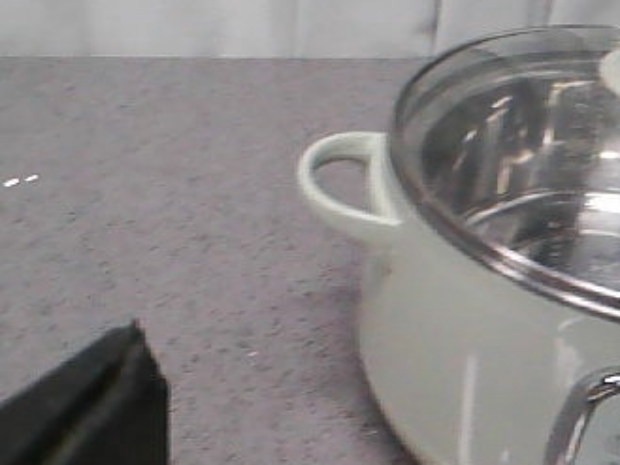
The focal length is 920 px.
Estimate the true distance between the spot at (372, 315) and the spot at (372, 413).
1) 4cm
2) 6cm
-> 2
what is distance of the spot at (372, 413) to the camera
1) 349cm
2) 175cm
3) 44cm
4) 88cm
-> 3
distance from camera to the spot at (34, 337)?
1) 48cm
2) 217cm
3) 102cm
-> 1
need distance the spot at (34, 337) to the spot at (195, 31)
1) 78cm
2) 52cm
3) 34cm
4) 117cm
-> 3
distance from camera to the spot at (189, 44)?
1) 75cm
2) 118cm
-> 1
